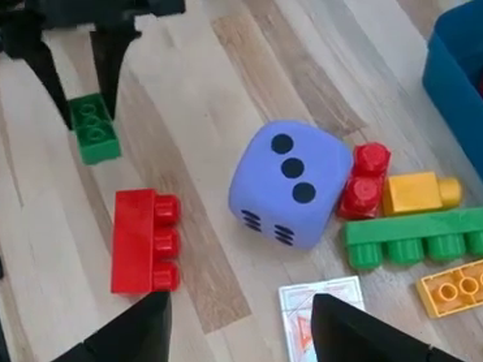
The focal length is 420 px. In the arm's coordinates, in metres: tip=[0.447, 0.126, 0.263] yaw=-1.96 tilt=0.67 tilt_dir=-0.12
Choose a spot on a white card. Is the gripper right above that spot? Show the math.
White card: at (300, 337)
Spot straight below the gripper: (278, 345)
Offset right in the picture ≈ 0.017 m
Offset up in the picture ≈ 0.005 m
Picture right, in the arm's axes = (cos(yaw), sin(yaw)) = (cos(-1.96), sin(-1.96)) = (-0.379, -0.925)
Picture up, in the arm's axes = (-sin(yaw), cos(yaw)) = (0.925, -0.379)
Move = offset right × picture right + offset up × picture up = 0.017 × (-0.379, -0.925) + 0.005 × (0.925, -0.379) = (-0.002, -0.018) m
Goal = tip + move = (0.447, 0.126) + (-0.002, -0.018) = (0.445, 0.108) m
Distance to move = √((-0.002)² + (-0.018)²) = 0.018 m
Lined up (within 0.02 m)? 0.018 < 0.02, so yes
